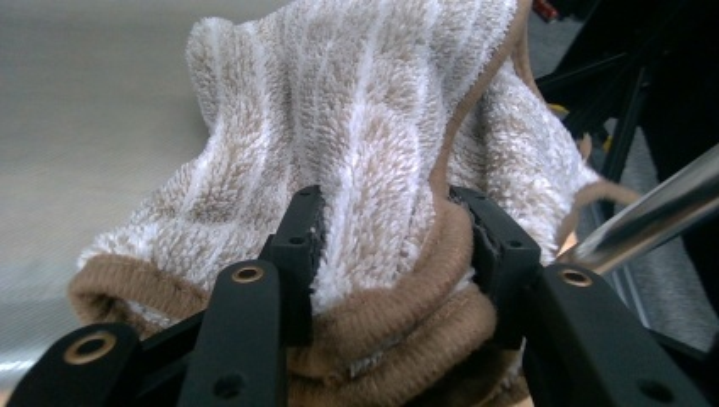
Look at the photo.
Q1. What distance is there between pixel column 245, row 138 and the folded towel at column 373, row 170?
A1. 5.0 centimeters.

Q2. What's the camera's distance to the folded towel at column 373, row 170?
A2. 8.6 centimeters.

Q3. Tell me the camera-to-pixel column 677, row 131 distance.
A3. 99.4 centimeters.

